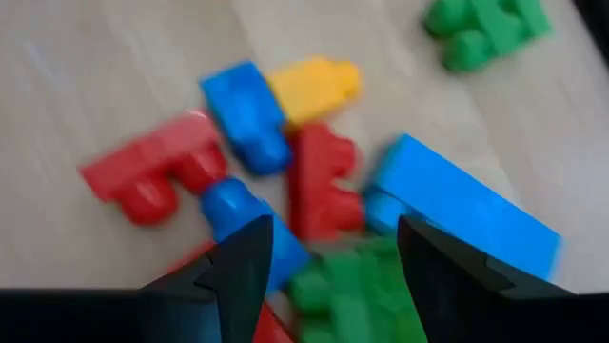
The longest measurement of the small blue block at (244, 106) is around 61 mm.
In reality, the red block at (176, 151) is 37 mm wide.
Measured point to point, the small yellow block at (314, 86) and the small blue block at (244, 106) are 42 mm apart.
